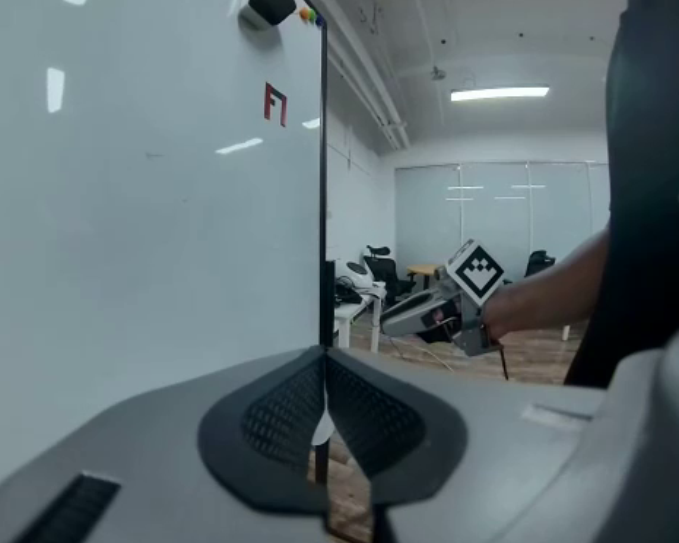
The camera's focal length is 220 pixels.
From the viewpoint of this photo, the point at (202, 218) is nineteen centimetres away.
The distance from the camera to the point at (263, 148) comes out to twenty-five centimetres.
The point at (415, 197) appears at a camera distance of three hundred thirty-eight centimetres.
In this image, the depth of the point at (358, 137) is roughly two hundred seventy centimetres.
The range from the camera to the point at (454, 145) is two hundred ninety-five centimetres.
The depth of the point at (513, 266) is two hundred ninety-three centimetres.
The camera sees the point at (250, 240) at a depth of twenty-six centimetres.
